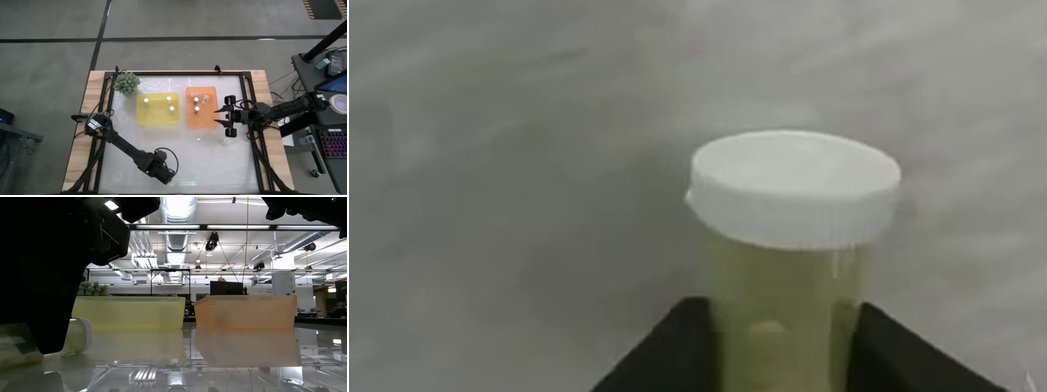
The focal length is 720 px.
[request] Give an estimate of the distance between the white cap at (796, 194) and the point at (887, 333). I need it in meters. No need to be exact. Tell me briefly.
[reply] Roughly 0.02 metres.
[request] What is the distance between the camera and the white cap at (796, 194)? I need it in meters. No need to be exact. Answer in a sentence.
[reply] It's roughly 0.08 metres from the lens.
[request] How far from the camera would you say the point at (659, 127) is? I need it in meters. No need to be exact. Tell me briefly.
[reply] Roughly 0.10 metres from the viewpoint.
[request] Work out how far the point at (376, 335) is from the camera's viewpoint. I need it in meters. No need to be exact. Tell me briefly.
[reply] Looks like 0.10 metres.
